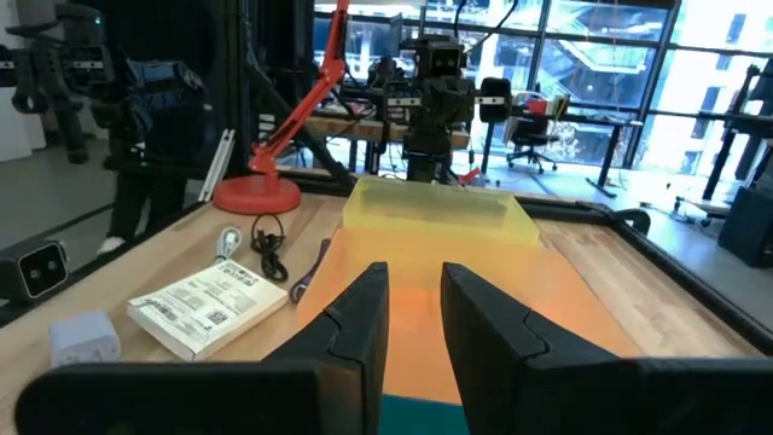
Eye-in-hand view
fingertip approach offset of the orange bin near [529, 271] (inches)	12.7
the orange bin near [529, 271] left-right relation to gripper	right
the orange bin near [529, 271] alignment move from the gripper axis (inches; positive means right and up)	6.4, -6.6
